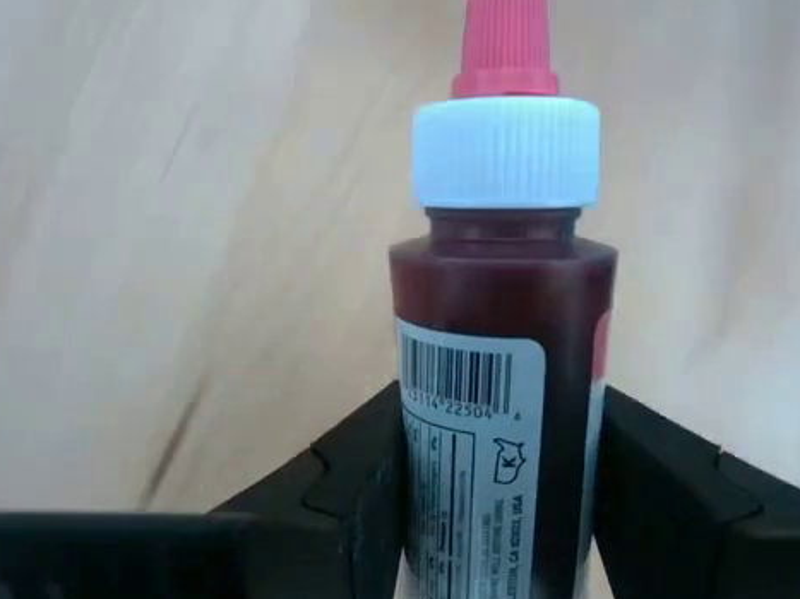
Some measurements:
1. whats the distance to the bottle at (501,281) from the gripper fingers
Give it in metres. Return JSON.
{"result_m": 0.043}
